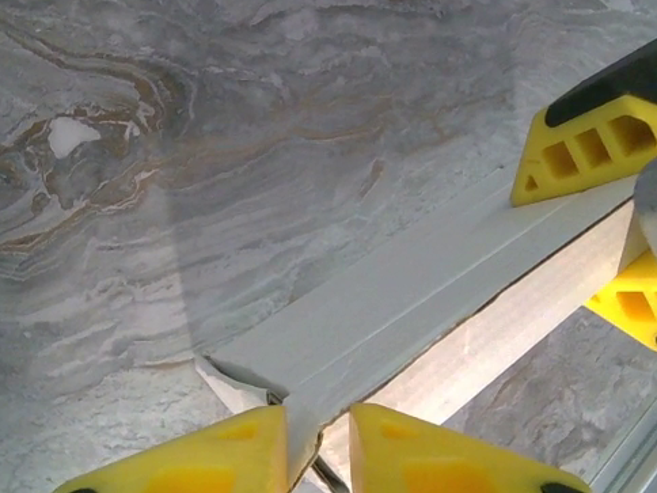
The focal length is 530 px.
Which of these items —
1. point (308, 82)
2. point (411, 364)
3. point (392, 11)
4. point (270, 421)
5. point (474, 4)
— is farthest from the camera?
point (474, 4)

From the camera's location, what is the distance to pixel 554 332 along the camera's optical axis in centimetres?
30.0

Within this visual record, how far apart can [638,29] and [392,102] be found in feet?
0.684

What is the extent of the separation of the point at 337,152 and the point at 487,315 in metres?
0.169

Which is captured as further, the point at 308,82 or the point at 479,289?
the point at 308,82

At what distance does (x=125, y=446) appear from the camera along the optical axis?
222 millimetres

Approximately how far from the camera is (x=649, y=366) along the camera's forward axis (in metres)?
0.317

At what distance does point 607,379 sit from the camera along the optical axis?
0.305 metres

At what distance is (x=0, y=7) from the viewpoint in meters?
0.236

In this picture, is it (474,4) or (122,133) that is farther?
(474,4)

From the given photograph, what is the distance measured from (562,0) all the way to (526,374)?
245mm

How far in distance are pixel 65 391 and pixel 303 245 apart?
124mm

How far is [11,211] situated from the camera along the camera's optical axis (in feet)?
0.733

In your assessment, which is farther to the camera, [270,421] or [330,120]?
[330,120]

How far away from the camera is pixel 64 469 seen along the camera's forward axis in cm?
21.3

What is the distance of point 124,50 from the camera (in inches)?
9.91

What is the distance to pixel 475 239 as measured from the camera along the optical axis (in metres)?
0.167

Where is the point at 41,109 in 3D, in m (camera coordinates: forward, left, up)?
(0.235, 0.131, 0.062)

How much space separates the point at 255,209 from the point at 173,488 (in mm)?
196

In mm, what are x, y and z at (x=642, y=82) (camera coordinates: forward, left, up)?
(127, -75, 39)

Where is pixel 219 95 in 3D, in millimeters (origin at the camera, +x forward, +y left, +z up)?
(264, 55, 76)

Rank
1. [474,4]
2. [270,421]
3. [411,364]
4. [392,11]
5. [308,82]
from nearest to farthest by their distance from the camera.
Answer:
[270,421] < [411,364] < [308,82] < [392,11] < [474,4]

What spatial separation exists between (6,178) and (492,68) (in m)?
0.271
